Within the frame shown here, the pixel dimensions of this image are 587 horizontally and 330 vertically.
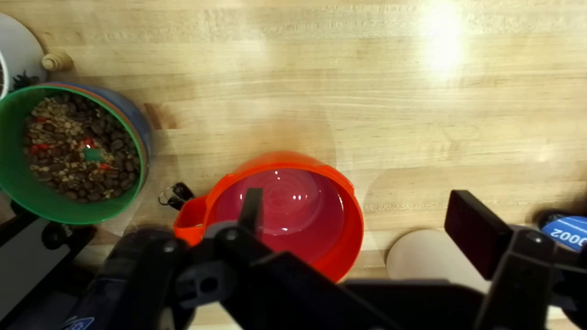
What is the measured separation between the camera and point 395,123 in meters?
0.337

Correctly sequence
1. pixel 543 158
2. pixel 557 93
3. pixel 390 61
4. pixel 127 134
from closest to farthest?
pixel 127 134 → pixel 390 61 → pixel 557 93 → pixel 543 158

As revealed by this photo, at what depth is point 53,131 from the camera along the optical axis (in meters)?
0.283

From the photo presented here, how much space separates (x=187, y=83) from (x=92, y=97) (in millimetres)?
81

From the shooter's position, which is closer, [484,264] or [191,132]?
[484,264]

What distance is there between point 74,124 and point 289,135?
18.8 cm

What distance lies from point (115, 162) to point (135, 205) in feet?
0.240

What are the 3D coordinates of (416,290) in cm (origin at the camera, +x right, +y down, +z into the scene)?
(3.3, 3.4, 9.2)

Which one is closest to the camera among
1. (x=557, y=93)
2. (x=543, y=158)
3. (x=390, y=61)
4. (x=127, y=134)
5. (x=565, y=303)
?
(x=565, y=303)

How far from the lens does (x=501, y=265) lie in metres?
0.093

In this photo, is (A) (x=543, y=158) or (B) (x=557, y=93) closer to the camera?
(B) (x=557, y=93)

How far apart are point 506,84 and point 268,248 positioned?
12.84 inches

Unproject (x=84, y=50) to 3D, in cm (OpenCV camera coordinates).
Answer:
(-18.1, -9.9, 29.1)

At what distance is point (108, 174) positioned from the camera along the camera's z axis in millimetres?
299

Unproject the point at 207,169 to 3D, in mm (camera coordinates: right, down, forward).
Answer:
(-87, 4, 342)

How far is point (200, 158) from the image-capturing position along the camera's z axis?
337mm

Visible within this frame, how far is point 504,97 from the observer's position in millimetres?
333

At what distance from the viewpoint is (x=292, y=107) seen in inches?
12.70

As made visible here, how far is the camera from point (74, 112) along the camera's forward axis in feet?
0.919

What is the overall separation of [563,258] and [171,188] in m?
0.319

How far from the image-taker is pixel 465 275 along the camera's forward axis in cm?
31.2

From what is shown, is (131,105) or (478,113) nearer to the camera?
(131,105)

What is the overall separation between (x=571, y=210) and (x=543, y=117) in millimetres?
130
